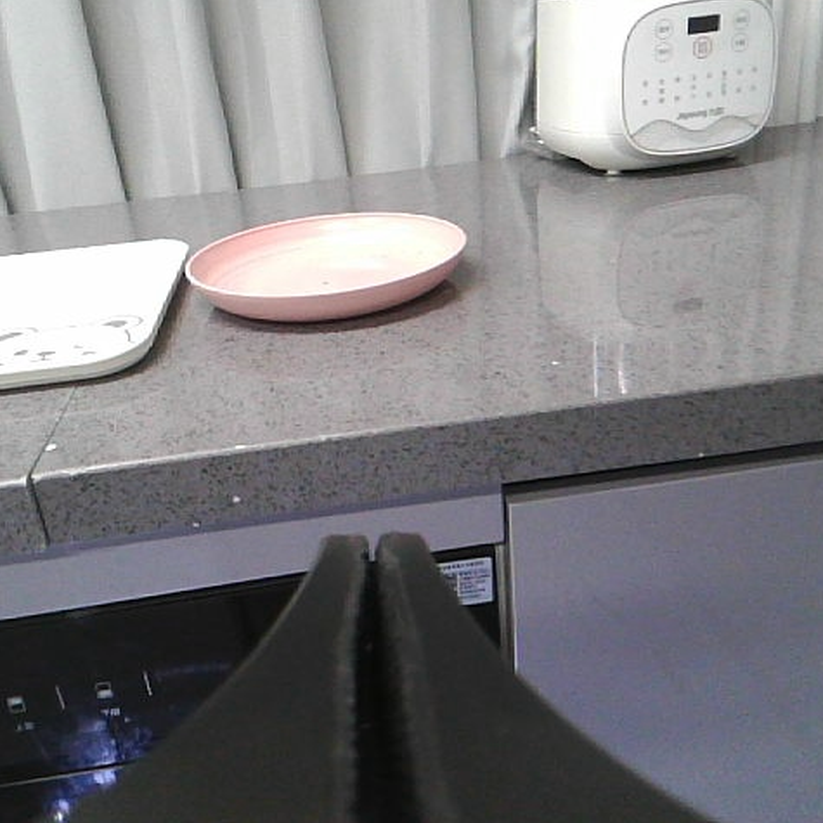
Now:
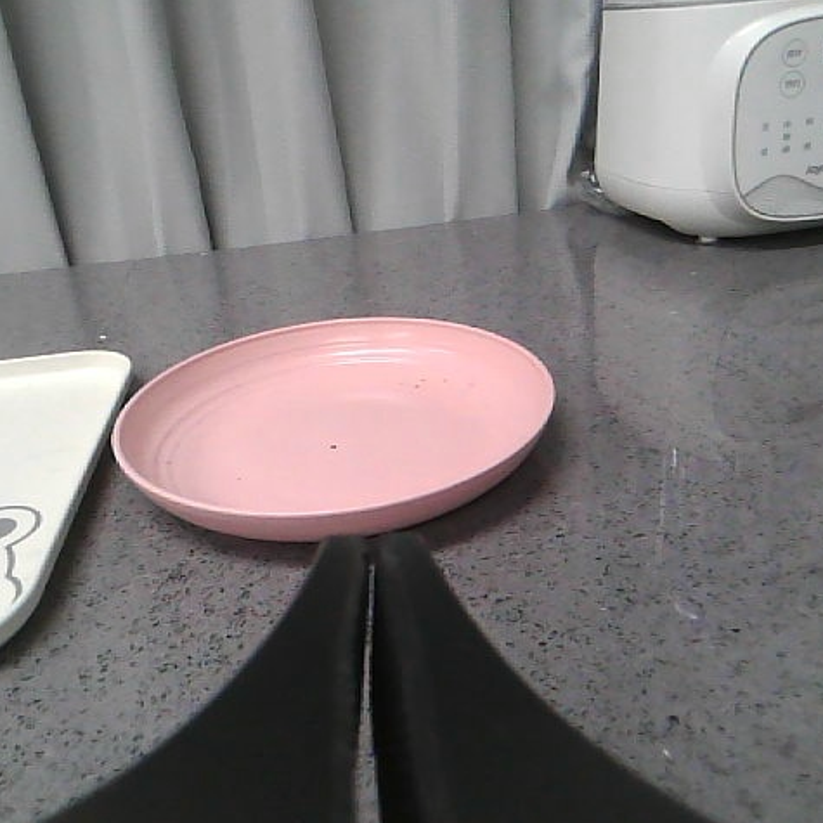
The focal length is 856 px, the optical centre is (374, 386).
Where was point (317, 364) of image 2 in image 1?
[317, 244]
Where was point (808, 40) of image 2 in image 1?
[673, 20]
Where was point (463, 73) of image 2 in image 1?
[433, 50]
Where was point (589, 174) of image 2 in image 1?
[534, 129]
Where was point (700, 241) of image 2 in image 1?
[608, 174]
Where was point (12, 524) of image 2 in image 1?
[124, 322]
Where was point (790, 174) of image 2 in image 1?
[666, 119]
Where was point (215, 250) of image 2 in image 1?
[241, 189]
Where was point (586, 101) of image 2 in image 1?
[529, 71]
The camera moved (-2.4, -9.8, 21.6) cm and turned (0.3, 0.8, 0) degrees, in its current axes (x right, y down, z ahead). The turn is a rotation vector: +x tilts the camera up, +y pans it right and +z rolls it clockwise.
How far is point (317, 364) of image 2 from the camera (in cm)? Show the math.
Match in image 1: (317, 244)
Lens distortion: small
Without the rotation = (317, 244) rotated by (-0.3, -0.8, 0) degrees = (305, 248)
Parallax in y = 248 - 364 = -116 px
Pixels from centre = 248 - 386 = -138 px
Depth = (focal length × move down - pixels from centre × move ahead) / parallax = (856 × (-9.8) - (-138) × 21.6) / (-116) = (-8388.8 - (-2980.8)) / (-116) = -5408 / (-116) = 46.6 cm
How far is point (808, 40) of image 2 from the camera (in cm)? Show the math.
Match in image 1: (673, 20)
Lens distortion: small
Without the rotation = (673, 20) rotated by (-0.3, -0.8, 0) degrees = (659, 27)
Parallax in x = 659 - 808 = -149 px
Pixels from centre = 659 - 374 = 285 px
Depth = (focal length × move right - pixels from centre × move ahead) / parallax = (856 × (-2.4) - 285 × 21.6) / (-149) = (-2054.4 - 6156) / (-149) = -8210.4 / (-149) = 55.1 cm
